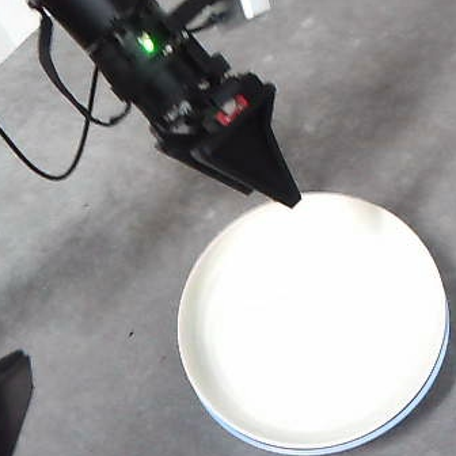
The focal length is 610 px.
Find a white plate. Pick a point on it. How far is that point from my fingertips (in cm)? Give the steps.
Where the fingertips would meet: at (259, 369), depth ≈ 12.3 cm
White plate: at (315, 318), depth ≈ 47.3 cm
Forward = object depth - fingertip depth = 47.3 - 12.3 = 35.0 cm
Right of the fingertips ≈ 4.6 cm
Down from the fingertips ≈ 4.5 cm
Straight-line distance = sqrt(forward^2 + right^2 + down^2) = sqrt(35.0^2 + 4.6^2 + 4.5^2) = 35.6 cm
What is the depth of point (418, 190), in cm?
52.9
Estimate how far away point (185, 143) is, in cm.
37.6
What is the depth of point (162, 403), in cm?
47.6
